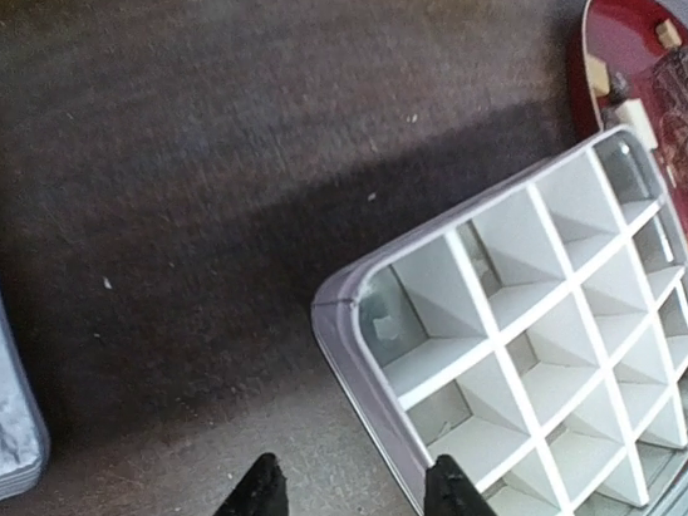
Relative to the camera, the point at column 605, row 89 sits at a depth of 22.3 centimetres.
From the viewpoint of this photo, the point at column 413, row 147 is 19.8 centimetres away.
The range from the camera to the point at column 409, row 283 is 17.5 centimetres.
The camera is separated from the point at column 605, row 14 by 26.1 centimetres.
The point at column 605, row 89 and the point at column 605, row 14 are 10.8 centimetres apart.
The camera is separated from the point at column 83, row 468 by 14.0 centimetres.
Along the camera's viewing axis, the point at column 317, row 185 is 18.3 centimetres out.
